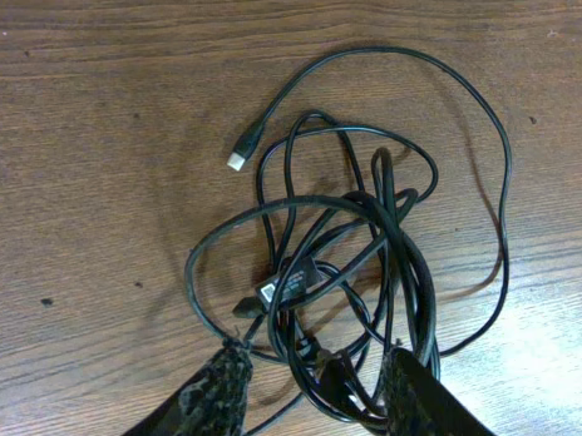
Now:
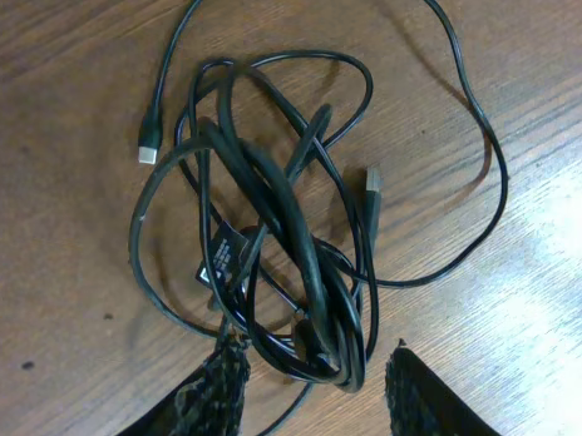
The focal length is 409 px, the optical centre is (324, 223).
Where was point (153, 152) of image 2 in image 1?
[241, 160]
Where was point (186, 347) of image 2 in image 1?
[193, 337]
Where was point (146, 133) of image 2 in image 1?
[243, 144]
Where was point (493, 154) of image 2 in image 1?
[501, 268]
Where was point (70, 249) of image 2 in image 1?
[134, 214]
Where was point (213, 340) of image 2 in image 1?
[220, 339]
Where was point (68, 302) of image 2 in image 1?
[110, 258]
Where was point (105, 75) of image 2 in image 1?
[230, 84]
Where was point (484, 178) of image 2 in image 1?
[488, 285]
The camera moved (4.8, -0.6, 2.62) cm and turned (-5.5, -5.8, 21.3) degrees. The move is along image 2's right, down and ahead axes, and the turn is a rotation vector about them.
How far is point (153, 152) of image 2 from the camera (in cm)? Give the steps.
Match in image 1: (241, 160)
Lens distortion: small
With the camera's turn undone = (241, 160) rotated by (5.5, 5.8, -21.3) degrees = (257, 149)
Disparity in x = 257 − 153 = 104 px
Pixels from centre = 257 − 324 = -67 px
Depth = (focal length × move right − pixels from centre × move ahead) ÷ disparity = (409 × 4.8 − (-67) × 2.62) ÷ 104 = (1963.2 − (-175.54)) ÷ 104 = 2138.74 ÷ 104 = 20.6 cm
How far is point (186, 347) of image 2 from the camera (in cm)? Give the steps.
Match in image 1: (193, 337)
Lens distortion: small
With the camera's turn undone = (193, 337) rotated by (5.5, 5.8, -21.3) degrees = (280, 325)
Disparity in x = 280 − 186 = 94 px
Pixels from centre = 280 − 324 = -44 px
Depth = (focal length × move right − pixels from centre × move ahead) ÷ disparity = (409 × 4.8 − (-44) × 2.62) ÷ 94 = (1963.2 − (-115.28)) ÷ 94 = 2078.48 ÷ 94 = 22.1 cm
